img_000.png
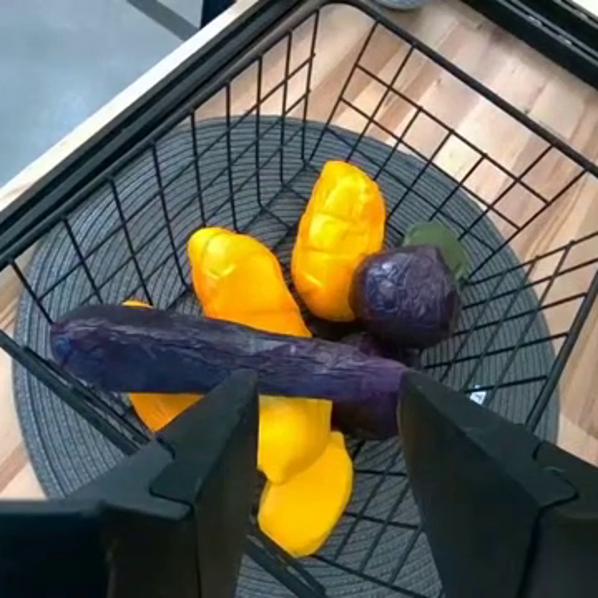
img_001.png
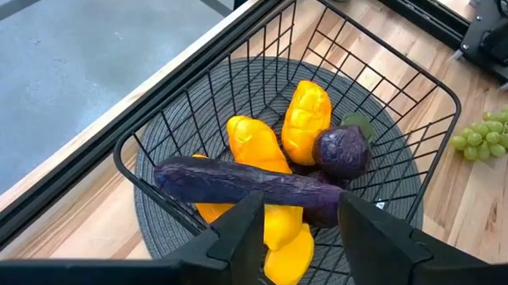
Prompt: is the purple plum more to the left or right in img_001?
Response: right

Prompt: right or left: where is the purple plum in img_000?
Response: right

